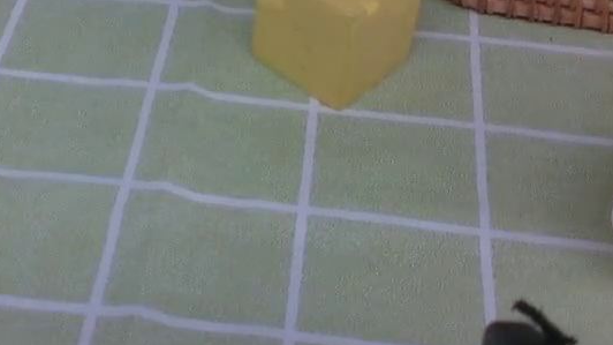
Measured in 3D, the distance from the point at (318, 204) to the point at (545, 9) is 10.6 cm.
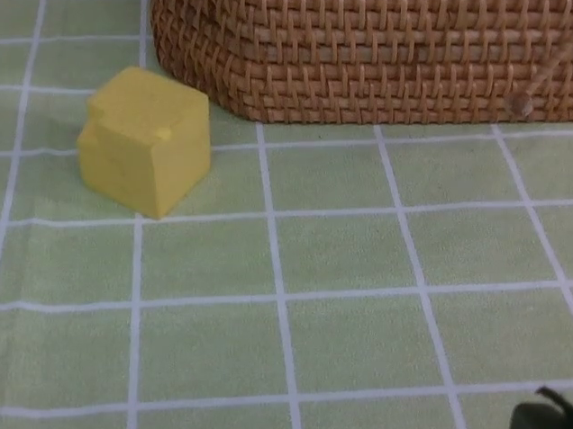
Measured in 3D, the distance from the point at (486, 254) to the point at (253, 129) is 10.3 cm.
